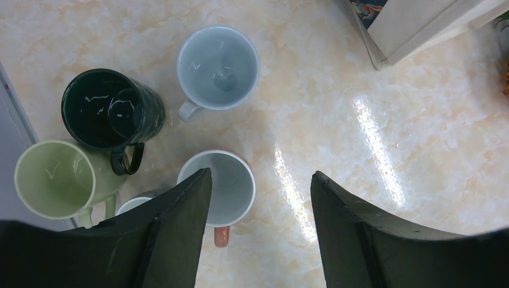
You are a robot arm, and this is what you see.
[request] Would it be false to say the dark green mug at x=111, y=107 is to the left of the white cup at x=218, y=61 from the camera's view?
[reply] No.
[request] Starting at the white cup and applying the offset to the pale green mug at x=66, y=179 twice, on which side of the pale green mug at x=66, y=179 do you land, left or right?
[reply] Left.
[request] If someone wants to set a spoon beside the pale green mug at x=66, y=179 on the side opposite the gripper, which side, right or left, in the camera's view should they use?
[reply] Left.
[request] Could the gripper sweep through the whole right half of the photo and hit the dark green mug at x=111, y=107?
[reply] No.
